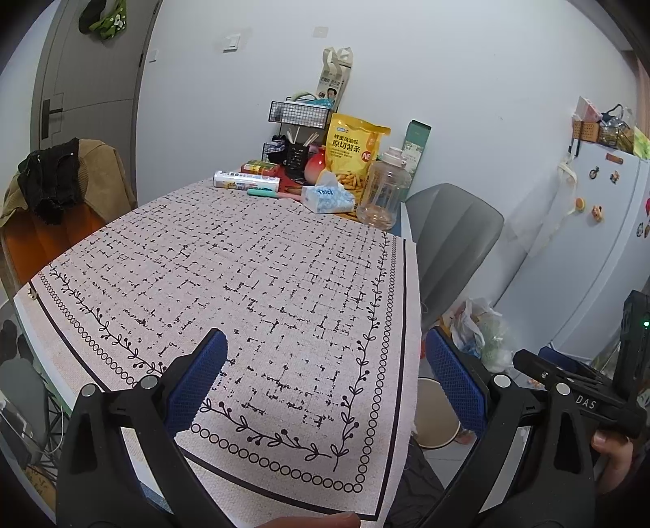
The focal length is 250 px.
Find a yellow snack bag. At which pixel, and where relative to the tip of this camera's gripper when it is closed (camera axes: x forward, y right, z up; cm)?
(354, 150), offset (64.0, 9.8, 39.8)

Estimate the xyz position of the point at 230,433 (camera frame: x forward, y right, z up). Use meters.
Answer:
(0.193, -0.094, -0.174)

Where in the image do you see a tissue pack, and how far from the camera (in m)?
[327, 199], 0.661 m

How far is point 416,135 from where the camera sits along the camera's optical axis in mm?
868

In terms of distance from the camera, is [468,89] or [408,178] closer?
[408,178]

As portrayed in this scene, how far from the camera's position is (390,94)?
2.857 feet

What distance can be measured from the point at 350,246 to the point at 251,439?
17.71 inches

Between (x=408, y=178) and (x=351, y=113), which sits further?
(x=351, y=113)

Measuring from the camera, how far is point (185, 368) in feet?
0.251

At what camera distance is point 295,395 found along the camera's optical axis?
0.821 ft

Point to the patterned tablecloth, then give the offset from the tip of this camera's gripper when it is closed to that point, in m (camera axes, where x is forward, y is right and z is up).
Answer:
(244, 264), offset (0.290, -0.140, 0.027)

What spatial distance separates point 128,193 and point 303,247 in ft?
2.061

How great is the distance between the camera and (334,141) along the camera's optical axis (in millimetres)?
765

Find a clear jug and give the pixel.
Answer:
(384, 191)

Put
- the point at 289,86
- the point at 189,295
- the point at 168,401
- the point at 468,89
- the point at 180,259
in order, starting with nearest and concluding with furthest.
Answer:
the point at 168,401 < the point at 189,295 < the point at 180,259 < the point at 468,89 < the point at 289,86

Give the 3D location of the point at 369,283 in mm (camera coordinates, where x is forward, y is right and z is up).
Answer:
(467, 86, -44)

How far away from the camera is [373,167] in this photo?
2.074 ft

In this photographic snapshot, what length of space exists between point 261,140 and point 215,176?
58.7 centimetres

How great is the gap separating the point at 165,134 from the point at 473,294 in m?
2.114

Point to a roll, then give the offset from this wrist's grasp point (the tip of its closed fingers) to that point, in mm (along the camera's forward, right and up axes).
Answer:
[246,181], offset (550, -228, 265)

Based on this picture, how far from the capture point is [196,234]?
45.9 cm

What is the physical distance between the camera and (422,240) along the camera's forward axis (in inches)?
38.88
